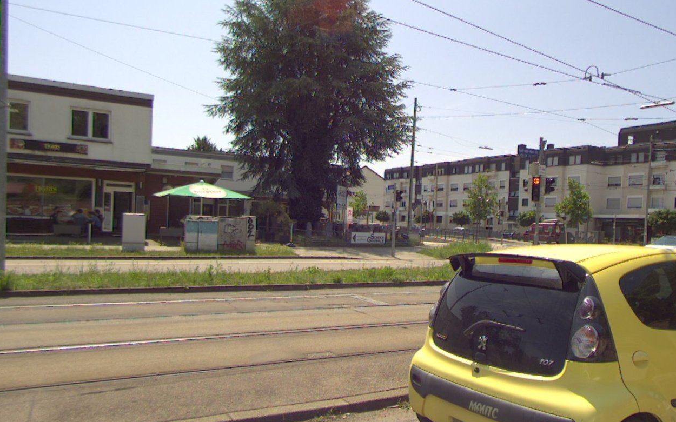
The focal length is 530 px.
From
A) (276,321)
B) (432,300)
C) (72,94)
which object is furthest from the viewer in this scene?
(72,94)

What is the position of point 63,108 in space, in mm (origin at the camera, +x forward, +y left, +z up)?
(25101, 12517, 4482)

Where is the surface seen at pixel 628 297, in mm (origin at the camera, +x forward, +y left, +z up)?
(3246, -1822, -523)

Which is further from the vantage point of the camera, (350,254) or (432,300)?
(350,254)

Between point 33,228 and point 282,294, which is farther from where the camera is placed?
point 33,228

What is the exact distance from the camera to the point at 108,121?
25960mm

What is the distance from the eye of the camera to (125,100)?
26203 mm

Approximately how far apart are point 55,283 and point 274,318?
4.33 metres

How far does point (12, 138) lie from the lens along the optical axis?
2404cm

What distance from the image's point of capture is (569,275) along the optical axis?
297 centimetres

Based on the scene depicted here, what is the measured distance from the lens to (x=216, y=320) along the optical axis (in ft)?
25.3

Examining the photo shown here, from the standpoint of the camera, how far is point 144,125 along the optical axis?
87.5 ft

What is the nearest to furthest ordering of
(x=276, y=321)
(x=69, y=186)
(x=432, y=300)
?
(x=432, y=300)
(x=276, y=321)
(x=69, y=186)

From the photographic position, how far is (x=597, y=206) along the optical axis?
71.3 metres

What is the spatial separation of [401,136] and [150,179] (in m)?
17.0

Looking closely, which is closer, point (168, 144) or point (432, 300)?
point (432, 300)

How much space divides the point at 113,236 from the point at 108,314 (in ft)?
63.3

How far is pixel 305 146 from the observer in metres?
37.4

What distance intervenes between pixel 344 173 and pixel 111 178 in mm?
17124

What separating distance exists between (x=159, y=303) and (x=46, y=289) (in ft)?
7.06

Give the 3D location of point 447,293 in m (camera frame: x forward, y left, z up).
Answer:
(3.80, -0.79, -0.57)

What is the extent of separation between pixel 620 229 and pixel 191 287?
69.9m

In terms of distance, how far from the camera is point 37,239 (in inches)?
865
